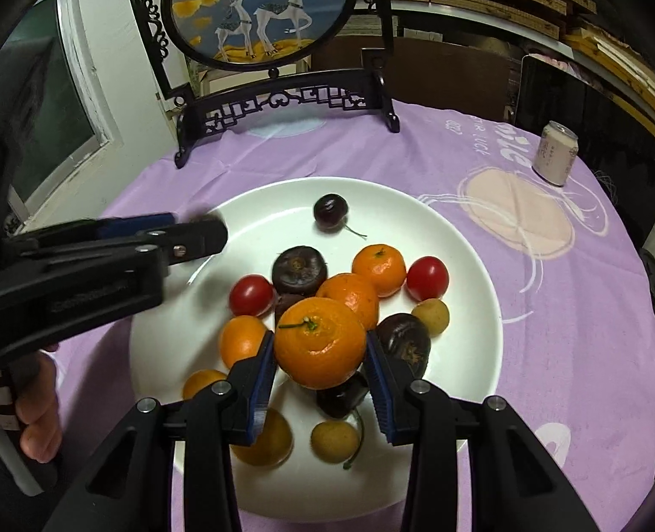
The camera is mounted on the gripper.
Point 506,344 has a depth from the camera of 15.5 cm.
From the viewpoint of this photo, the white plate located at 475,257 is 16.5 cm away.
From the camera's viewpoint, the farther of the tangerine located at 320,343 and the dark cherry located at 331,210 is the dark cherry.
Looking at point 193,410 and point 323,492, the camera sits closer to point 193,410.
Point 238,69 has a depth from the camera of 32.3 cm.
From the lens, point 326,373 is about 9.5 cm away.
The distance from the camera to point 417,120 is 39.7 cm.
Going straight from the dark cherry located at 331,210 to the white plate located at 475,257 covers 11.8 cm.
